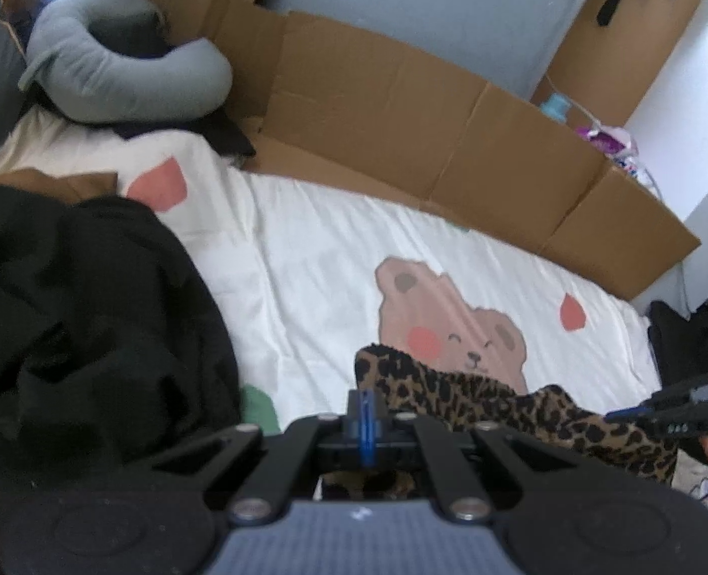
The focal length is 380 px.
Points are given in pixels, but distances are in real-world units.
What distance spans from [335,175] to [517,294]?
0.321 metres

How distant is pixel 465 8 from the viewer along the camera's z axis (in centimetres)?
39.4

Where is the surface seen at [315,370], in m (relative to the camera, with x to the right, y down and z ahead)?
(-0.034, 0.072, 0.319)

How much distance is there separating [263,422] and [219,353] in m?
0.066

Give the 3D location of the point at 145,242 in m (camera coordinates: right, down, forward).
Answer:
(-0.167, -0.038, 0.264)

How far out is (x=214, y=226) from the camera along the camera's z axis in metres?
0.374

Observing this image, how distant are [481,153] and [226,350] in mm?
444

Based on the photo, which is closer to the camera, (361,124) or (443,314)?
(443,314)

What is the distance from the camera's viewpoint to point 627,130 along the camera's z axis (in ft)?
2.070

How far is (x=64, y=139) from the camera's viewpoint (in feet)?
1.024

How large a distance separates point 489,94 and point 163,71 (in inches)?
16.68

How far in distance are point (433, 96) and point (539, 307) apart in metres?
0.335

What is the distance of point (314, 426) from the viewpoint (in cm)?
9.9

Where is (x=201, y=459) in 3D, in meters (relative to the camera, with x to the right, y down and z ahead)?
(-0.038, 0.041, 0.079)

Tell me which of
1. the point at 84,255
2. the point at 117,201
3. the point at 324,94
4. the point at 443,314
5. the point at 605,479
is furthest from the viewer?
the point at 324,94

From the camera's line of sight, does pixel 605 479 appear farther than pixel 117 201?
No

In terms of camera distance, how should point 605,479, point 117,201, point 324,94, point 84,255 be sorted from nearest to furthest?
point 605,479 → point 84,255 → point 117,201 → point 324,94

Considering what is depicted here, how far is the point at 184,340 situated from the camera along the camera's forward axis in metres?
0.257

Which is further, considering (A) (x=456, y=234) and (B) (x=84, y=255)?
(A) (x=456, y=234)

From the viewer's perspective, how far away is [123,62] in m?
0.302

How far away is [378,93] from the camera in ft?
1.612

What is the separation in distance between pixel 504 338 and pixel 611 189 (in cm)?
29.1

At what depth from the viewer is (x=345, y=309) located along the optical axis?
371mm
